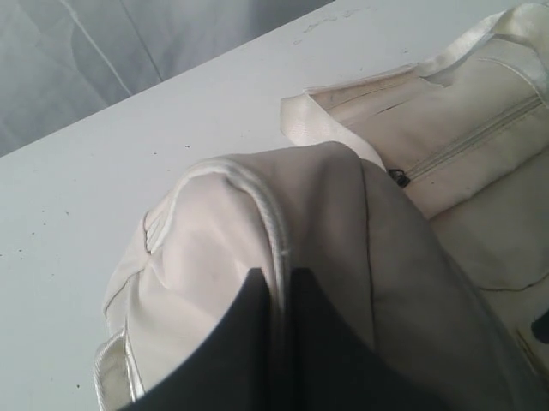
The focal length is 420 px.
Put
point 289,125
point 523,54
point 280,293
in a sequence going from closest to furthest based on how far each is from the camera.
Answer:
1. point 280,293
2. point 523,54
3. point 289,125

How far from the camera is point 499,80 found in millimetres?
327

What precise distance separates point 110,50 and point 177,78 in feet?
0.31

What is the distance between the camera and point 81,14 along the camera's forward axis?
48.0 centimetres

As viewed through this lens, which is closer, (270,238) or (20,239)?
(270,238)

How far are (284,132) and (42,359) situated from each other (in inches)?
10.79

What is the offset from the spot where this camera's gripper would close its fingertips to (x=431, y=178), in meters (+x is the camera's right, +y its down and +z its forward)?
(0.112, -0.038, 0.187)

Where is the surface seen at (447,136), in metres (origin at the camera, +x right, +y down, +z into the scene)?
(0.129, -0.037, 0.315)

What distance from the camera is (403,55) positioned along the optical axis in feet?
1.46

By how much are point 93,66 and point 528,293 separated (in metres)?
0.51

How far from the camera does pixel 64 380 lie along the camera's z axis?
12.29 inches

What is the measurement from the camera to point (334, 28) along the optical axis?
0.49 meters

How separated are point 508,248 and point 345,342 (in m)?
0.25

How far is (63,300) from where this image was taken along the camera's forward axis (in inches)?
13.91

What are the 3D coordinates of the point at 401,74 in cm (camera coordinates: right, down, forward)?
(11.5, -10.1, 38.0)

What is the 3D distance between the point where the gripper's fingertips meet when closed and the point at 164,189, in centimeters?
30.4

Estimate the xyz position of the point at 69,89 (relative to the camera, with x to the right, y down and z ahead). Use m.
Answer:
(-0.258, -0.123, 0.539)

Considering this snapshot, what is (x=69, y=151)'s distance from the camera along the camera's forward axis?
0.47m

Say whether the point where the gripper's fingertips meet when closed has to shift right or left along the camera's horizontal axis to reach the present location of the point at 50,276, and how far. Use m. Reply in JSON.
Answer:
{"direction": "left", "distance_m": 0.195}

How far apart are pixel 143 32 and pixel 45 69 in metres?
0.12

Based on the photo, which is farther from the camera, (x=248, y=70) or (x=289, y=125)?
(x=248, y=70)

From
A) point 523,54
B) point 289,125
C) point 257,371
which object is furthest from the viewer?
point 289,125

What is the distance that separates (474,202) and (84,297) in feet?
1.03

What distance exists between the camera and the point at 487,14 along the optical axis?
0.46 meters

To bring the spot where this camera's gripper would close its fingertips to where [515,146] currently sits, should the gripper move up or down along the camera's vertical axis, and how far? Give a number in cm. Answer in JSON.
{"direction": "up", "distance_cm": 6.1}

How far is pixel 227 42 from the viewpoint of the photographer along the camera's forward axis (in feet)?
1.85

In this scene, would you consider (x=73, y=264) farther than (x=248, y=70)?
No
